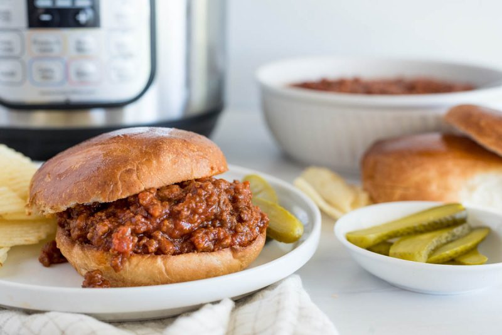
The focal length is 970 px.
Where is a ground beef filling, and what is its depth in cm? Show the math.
Pixel: (169, 221)
Endpoints: (63, 228), (263, 213)
Apparent size = √((263 - 63)² + (228 - 213)²) = 201 px
Actual size ≈ 10.0 cm
Depth = focal length × actual size / apparent size = 970 × 10.0 / 201 = 48.3 cm
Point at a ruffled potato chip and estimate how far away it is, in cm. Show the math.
Pixel: (331, 191)
Endpoints: (298, 177), (366, 205)
Apparent size = √((366 - 298)² + (205 - 177)²) = 74 px
Actual size ≈ 4.9 cm
Depth = focal length × actual size / apparent size = 970 × 4.9 / 74 = 64.2 cm
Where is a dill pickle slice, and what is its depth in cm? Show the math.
Pixel: (410, 224)
Endpoints: (349, 241), (465, 211)
Apparent size = √((465 - 349)² + (241 - 211)²) = 120 px
Actual size ≈ 6.7 cm
Depth = focal length × actual size / apparent size = 970 × 6.7 / 120 = 54.2 cm
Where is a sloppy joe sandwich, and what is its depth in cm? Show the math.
Pixel: (149, 208)
Endpoints: (30, 189), (265, 227)
Apparent size = √((265 - 30)² + (227 - 189)²) = 238 px
Actual size ≈ 11.8 cm
Depth = focal length × actual size / apparent size = 970 × 11.8 / 238 = 48.1 cm
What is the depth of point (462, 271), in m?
0.473
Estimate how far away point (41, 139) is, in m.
0.633
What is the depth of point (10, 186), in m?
0.533
